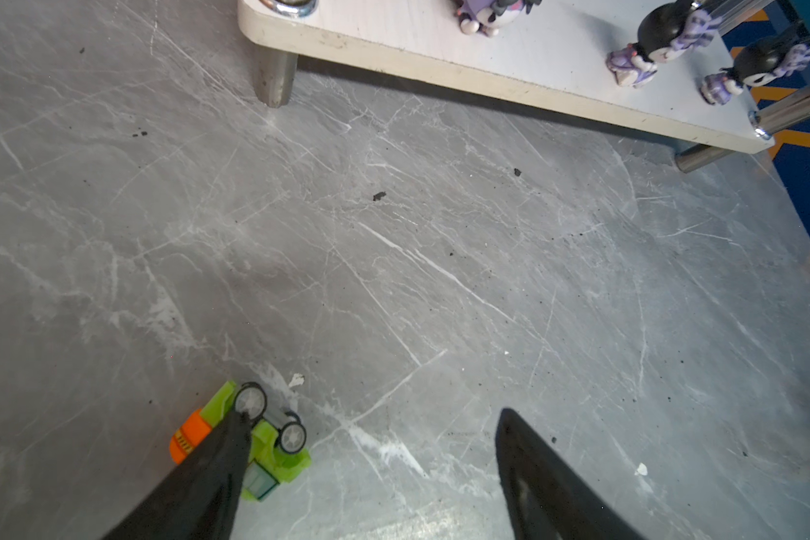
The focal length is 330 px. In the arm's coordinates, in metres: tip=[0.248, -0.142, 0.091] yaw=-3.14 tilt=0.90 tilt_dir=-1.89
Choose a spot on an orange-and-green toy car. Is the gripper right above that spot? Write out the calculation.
Orange-and-green toy car: at (278, 459)
Where the gripper would land: (308, 409)
Error right in the image ≈ -0.017 m
Error up in the image ≈ -0.015 m
Image right, in the arm's axes = (cos(yaw), sin(yaw)) = (cos(-3.14), sin(-3.14)) = (-1.000, -0.002)
Image up, in the arm's axes = (-sin(yaw), cos(yaw)) = (0.002, -1.000)
Move = error right * image right + error up * image up = -0.017 * (-1.000, -0.002) + (-0.015) * (0.002, -1.000) = (0.017, 0.015) m
Target = tip + move = (0.248, -0.142) + (0.017, 0.015) = (0.265, -0.127) m
Length of the move = sqrt(0.017^2 + 0.015^2) = 0.023 m
Lined up (within 0.02 m)? 0.023 >= 0.02, so no
